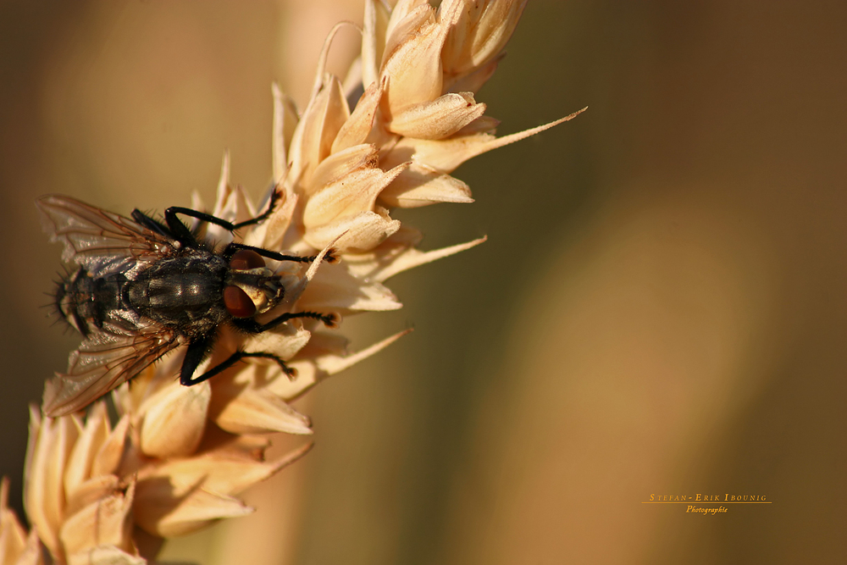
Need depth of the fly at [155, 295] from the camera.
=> Roughly 2.6 cm from the viewpoint.
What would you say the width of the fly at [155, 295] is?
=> It measures about 0.8 cm.
